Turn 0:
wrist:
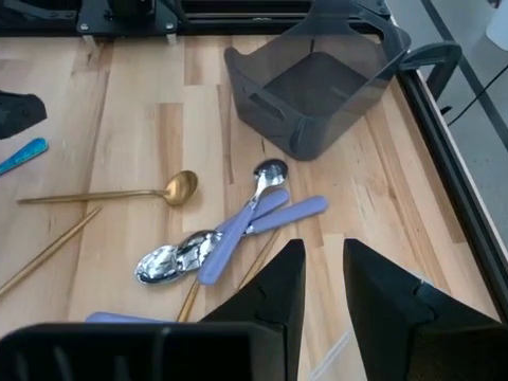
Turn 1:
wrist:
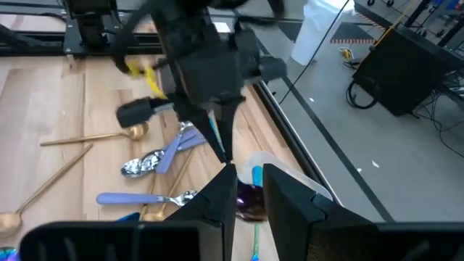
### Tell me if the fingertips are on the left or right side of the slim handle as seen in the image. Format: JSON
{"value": "right"}

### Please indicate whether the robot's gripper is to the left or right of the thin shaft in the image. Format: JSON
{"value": "right"}

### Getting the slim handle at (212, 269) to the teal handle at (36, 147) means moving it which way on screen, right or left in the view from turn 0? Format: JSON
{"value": "left"}

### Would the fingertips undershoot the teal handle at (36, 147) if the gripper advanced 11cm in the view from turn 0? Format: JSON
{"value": true}

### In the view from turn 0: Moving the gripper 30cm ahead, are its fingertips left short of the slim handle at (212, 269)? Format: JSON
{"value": false}

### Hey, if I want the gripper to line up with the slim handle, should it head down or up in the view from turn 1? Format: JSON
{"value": "down"}

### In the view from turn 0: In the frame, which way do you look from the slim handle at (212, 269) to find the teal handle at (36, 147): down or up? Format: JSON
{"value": "up"}

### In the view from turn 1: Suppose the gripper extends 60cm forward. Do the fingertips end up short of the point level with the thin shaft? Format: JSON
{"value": false}

